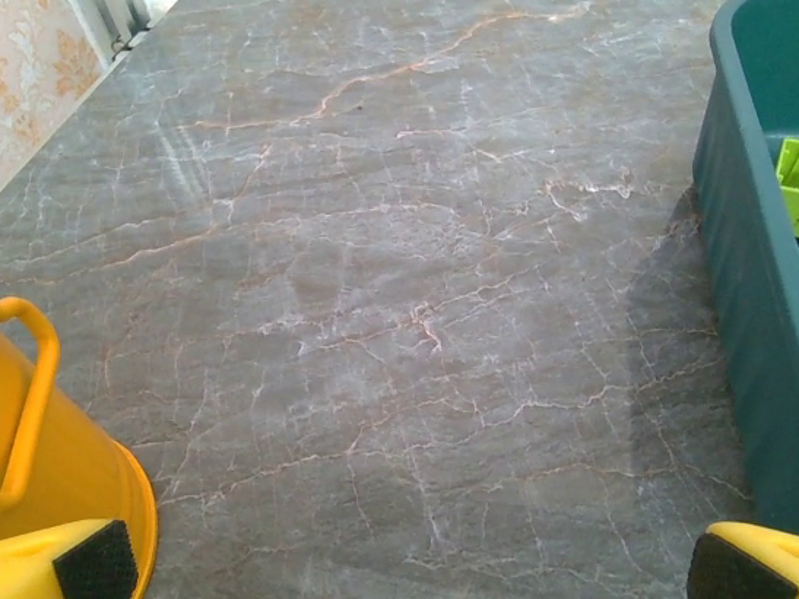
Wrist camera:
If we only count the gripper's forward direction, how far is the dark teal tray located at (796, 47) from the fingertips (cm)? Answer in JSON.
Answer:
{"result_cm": 17.9}
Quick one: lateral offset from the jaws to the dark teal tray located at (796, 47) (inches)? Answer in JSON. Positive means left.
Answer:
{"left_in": -5.8}
